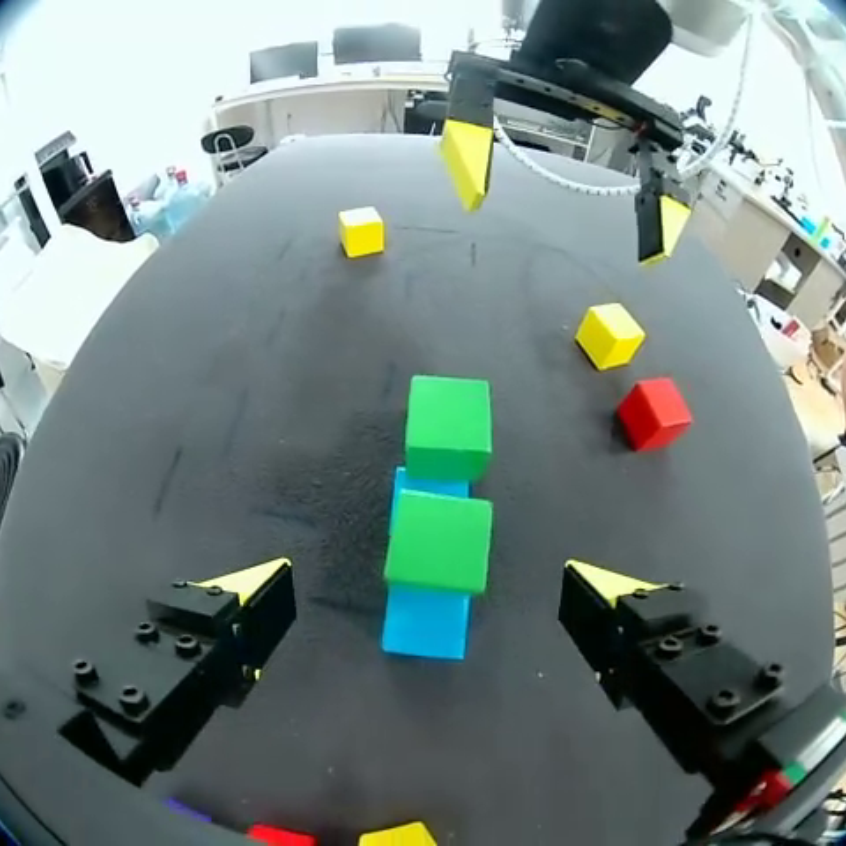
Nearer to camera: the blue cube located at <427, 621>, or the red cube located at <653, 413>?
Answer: the blue cube
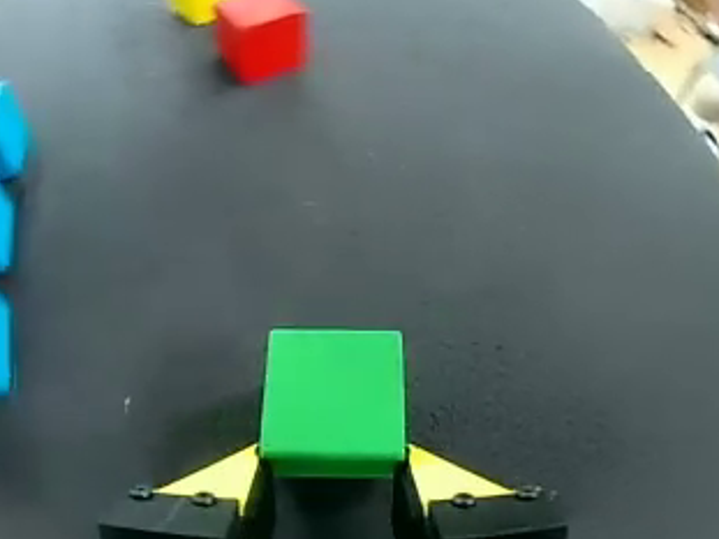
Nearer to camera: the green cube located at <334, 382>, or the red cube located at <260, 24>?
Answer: the green cube
